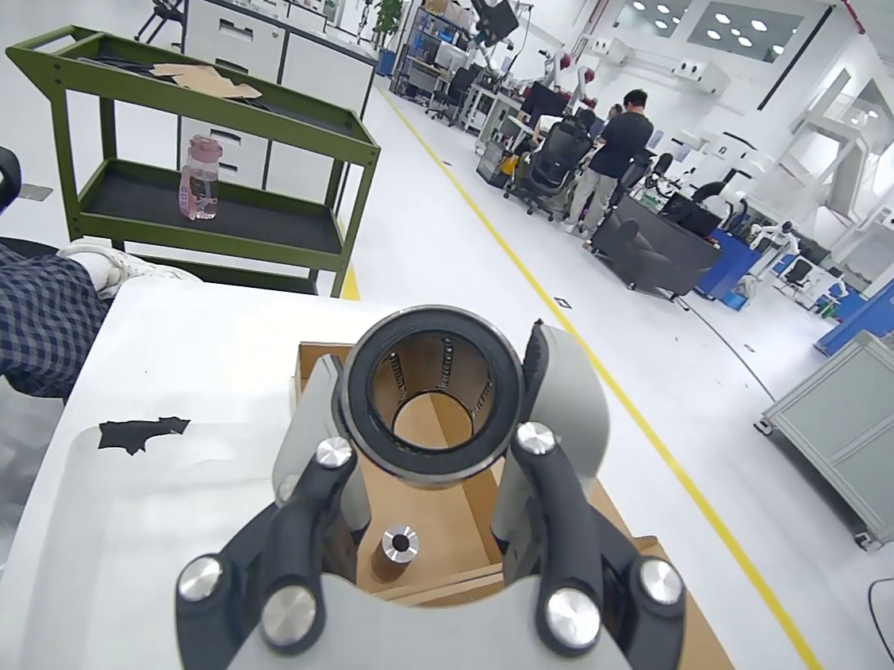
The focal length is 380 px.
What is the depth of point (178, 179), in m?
1.084
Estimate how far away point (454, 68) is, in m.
5.065
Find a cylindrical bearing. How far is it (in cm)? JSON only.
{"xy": [395, 553], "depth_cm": 36.5}
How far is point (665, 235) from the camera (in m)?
2.992
